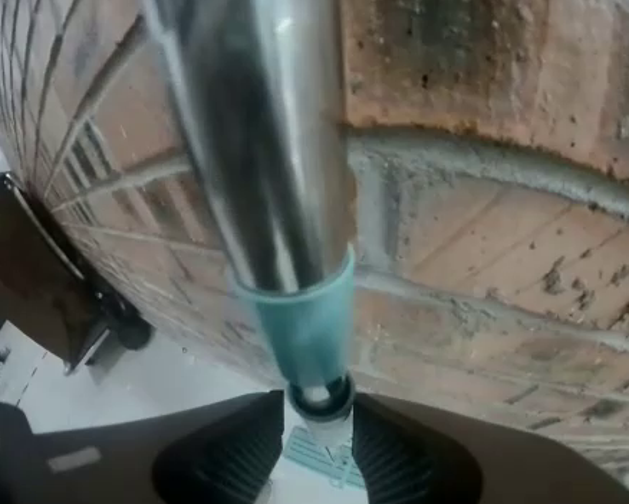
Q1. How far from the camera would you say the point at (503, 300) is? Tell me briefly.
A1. I'd estimate 3 inches.

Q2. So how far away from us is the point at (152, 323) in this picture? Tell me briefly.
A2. The camera is 35 inches from the point at (152, 323).

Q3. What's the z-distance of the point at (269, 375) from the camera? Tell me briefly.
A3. Roughly 16 inches from the viewpoint.

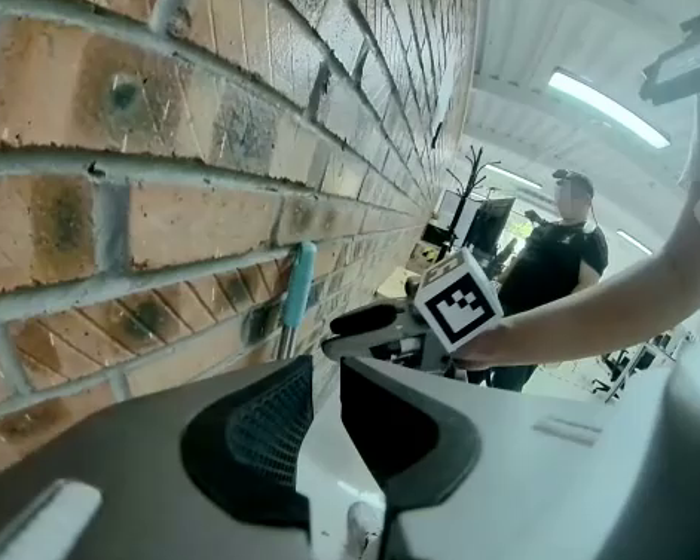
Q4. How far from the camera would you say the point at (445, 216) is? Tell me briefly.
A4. I'd estimate 122 inches.

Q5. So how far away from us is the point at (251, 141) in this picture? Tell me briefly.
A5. The camera is 5 inches from the point at (251, 141).

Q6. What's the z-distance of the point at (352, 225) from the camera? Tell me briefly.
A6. Roughly 14 inches from the viewpoint.

